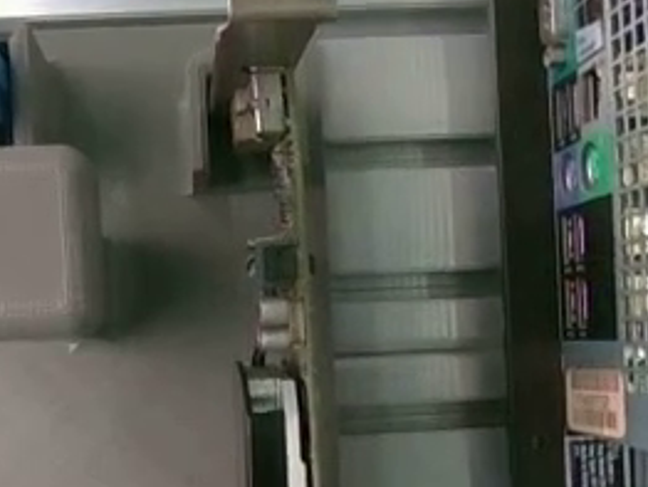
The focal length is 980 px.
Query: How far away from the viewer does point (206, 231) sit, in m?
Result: 0.289 metres.
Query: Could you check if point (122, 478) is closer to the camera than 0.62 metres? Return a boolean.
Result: True
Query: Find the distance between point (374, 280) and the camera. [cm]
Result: 29.8 centimetres.
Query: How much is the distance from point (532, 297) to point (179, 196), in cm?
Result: 10.6 centimetres.
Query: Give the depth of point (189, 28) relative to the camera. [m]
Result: 0.295 metres.
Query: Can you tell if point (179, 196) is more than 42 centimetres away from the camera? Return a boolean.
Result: False
